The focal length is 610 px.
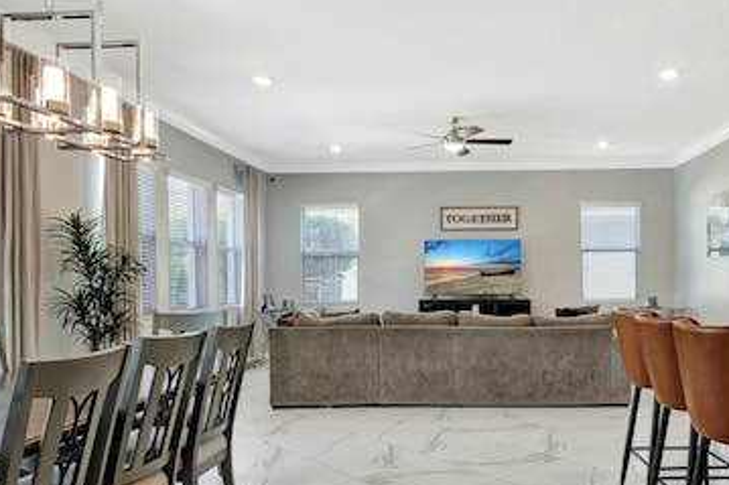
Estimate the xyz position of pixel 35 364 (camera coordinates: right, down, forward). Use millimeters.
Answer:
(-751, 290, 1546)

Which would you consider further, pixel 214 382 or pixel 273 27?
pixel 273 27

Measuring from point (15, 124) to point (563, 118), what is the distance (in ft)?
16.8

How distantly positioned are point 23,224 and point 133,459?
2.76 meters

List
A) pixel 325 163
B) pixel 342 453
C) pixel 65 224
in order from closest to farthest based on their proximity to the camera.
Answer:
pixel 342 453 → pixel 65 224 → pixel 325 163

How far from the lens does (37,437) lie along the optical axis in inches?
71.7

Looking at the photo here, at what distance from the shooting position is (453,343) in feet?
17.3

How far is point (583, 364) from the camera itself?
16.5 feet

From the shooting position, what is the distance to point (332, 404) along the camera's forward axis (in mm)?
5460

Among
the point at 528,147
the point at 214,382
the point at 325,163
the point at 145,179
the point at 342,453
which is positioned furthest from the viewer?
the point at 325,163

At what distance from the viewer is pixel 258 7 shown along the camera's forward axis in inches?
154

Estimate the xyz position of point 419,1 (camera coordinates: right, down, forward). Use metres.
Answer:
(0.35, -1.42, 3.67)

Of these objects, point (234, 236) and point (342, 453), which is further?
point (234, 236)

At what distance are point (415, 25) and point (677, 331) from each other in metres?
2.80

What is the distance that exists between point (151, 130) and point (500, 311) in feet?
20.5

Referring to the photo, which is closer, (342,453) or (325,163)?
(342,453)

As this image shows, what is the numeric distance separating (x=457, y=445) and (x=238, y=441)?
62.8 inches

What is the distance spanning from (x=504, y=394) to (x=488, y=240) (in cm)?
388

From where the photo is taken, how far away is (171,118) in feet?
21.8

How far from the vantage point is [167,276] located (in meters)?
6.59

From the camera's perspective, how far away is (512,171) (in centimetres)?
877

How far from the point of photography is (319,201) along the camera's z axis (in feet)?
30.5

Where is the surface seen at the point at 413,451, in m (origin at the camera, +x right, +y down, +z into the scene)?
(0.34, 1.41, 4.00)
